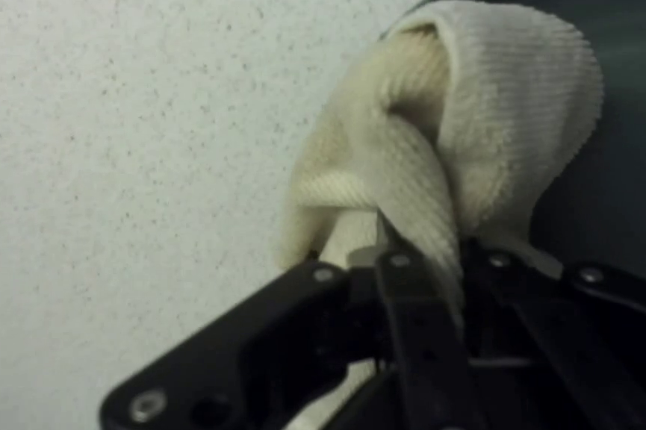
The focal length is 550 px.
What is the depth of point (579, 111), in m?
0.156
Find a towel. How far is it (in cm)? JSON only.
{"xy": [455, 123], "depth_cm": 14.2}
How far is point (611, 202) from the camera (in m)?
0.195
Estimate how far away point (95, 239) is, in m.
0.309
